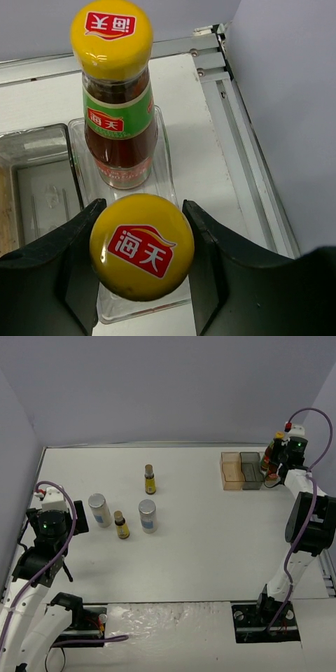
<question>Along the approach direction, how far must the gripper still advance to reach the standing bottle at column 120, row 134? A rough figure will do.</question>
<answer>3 centimeters</answer>
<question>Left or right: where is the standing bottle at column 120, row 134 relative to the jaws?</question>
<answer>left</answer>
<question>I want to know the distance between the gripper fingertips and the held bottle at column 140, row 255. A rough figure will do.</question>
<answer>6 centimeters</answer>
